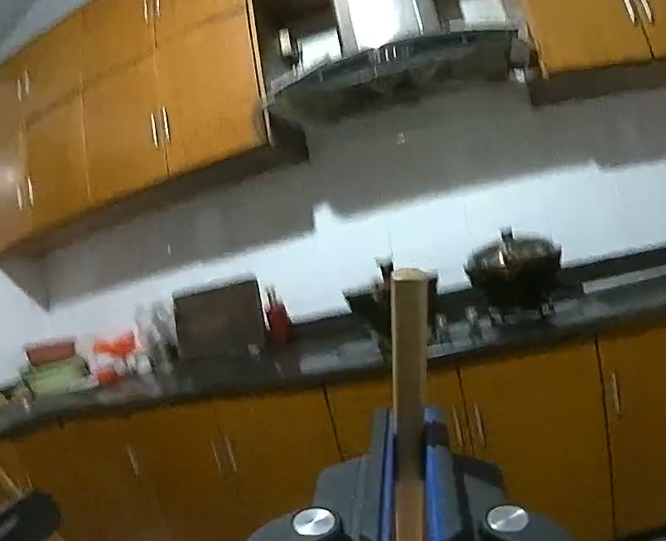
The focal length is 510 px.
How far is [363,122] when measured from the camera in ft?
6.358

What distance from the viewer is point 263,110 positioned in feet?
5.408

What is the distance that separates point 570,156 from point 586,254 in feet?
1.227

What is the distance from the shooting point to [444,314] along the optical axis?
1.579m

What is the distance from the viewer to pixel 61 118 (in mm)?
1928

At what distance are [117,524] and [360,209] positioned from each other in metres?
1.576

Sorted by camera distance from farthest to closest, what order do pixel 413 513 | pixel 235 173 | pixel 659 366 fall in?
pixel 235 173, pixel 659 366, pixel 413 513

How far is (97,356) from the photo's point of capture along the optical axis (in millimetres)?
2205

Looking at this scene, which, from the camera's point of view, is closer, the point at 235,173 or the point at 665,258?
the point at 665,258

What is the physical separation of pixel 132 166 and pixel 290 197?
64.7cm

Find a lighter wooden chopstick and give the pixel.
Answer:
(408, 386)

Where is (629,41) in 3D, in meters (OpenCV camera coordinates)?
(0.906, -0.750, 1.293)

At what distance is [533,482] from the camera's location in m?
1.247

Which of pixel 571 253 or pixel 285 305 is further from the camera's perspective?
pixel 285 305

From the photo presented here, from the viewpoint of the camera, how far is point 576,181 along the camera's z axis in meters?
1.703

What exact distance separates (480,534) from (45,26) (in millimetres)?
2711

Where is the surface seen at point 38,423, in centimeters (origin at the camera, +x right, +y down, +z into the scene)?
(-115.0, 55.6, 165.5)

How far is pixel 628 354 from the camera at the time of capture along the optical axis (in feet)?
3.807
